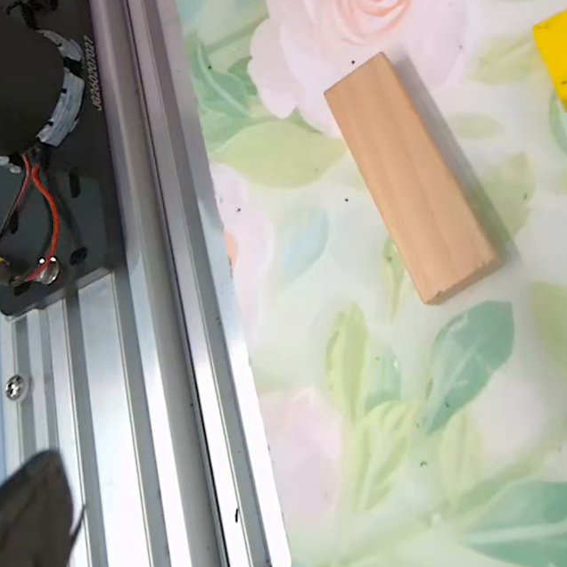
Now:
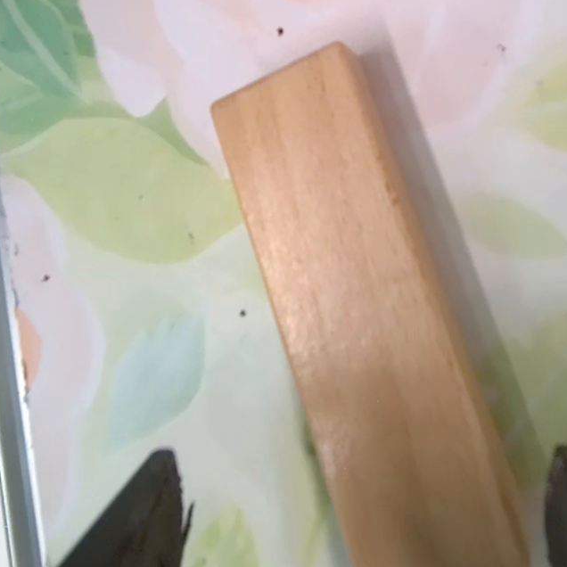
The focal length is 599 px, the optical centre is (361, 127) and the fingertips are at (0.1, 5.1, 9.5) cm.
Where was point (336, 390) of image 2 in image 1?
[398, 202]
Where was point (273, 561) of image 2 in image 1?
[374, 321]
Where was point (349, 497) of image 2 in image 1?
[409, 250]
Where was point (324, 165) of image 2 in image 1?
[381, 107]
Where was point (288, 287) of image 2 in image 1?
[369, 162]
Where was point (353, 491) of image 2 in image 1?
[411, 245]
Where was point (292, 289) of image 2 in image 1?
[373, 169]
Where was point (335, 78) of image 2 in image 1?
[383, 68]
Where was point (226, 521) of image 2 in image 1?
[348, 309]
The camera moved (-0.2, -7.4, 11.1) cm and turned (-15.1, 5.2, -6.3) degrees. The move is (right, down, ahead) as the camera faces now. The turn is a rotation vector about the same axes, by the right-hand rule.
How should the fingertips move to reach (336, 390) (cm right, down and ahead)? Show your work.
Match in image 1: (398, 202)
Lens distortion: small
Without the rotation = (398, 202) rotated by (15.1, -5.2, 6.3) degrees = (344, 44)
Parallax in y = 44 - 390 = -346 px
Pixels from centre = 44 - 127 = -83 px
Depth = (focal length * move down - pixels from centre * move ahead) / parallax = (599 * (-7.4) - (-83) * 11.1) / (-346) = (-4432.6 - (-921.3)) / (-346) = -3511.3 / (-346) = 10.1 cm
Right of the camera ~ -0.4 cm
Down from the camera ~ 4.1 cm
From the fingertips = (right, down, depth) - fingertips = (-0.4, 4.1, 10.1) - (0.1, 5.1, 9.5) = (-0.5, -1.0, 0.6) cm
Between the fingers? maybe
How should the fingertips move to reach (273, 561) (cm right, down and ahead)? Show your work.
Match in image 1: (374, 321)
Lens distortion: small
Without the rotation = (374, 321) rotated by (15.1, -5.2, 6.3) degrees = (308, 155)
Parallax in y = 155 - 561 = -406 px
Pixels from centre = 155 - 127 = 28 px
Depth = (focal length * move down - pixels from centre * move ahead) / parallax = (599 * (-7.4) - 28 * 11.1) / (-406) = (-4432.6 - 310.8) / (-406) = -4743.4 / (-406) = 11.7 cm
Right of the camera ~ -1.7 cm
Down from the camera ~ 7.9 cm
From the fingertips = (right, down, depth) - fingertips = (-1.7, 7.9, 11.7) - (0.1, 5.1, 9.5) = (-1.8, 2.8, 2.2) cm
Between the fingers? no
